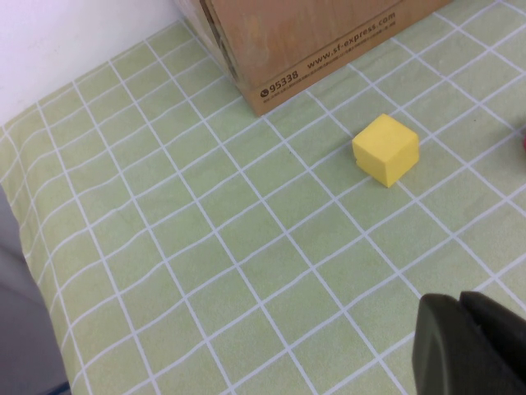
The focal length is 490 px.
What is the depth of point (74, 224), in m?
0.469
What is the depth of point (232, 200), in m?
0.437
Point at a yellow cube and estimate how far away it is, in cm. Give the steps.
Location: (386, 150)
Endpoints: (364, 170), (409, 129)
Size in the image = √((409 − 364)² + (170 − 129)²) = 61 px
True size ≈ 4.8 cm
Distance from the camera = focal length × true size / size in the image = 490 × 4.8 / 61 = 38.6 cm
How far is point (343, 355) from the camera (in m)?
0.344
